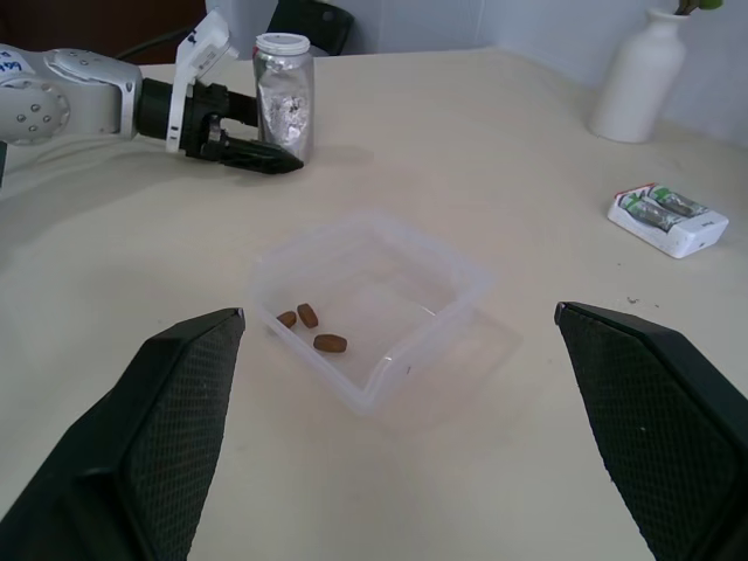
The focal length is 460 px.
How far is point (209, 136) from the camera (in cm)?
38.8
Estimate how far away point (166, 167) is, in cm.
41.3
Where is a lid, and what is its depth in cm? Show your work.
Position in the image: (276, 43)
Endpoints: (256, 44), (310, 44)
Size in pixels = 310 - 256 = 54 px
True size ≈ 4.5 cm
Distance from the camera = focal length · true size / size in pixels = 460 · 4.5 / 54 = 38.3 cm
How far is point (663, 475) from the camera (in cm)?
6.8
